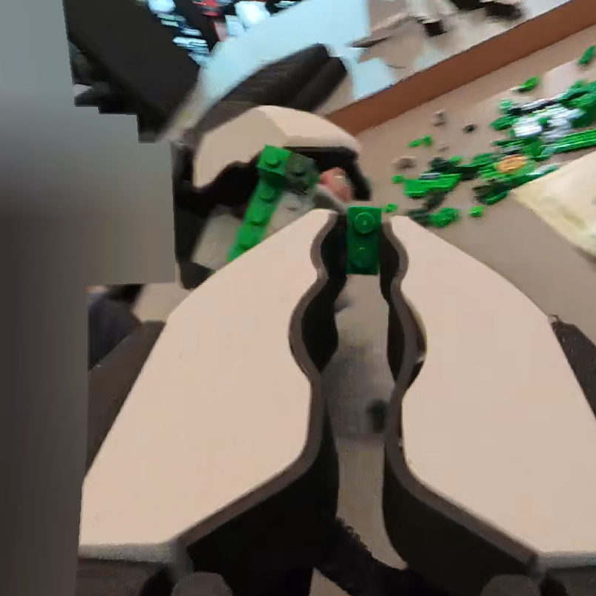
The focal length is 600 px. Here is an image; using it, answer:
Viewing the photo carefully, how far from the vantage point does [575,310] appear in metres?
0.26

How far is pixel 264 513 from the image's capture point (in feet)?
0.23

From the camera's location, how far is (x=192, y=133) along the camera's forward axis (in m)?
0.26

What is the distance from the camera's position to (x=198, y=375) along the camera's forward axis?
8.7cm

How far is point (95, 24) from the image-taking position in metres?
1.02

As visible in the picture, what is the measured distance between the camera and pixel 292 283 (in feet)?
0.34

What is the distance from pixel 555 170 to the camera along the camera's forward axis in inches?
13.92
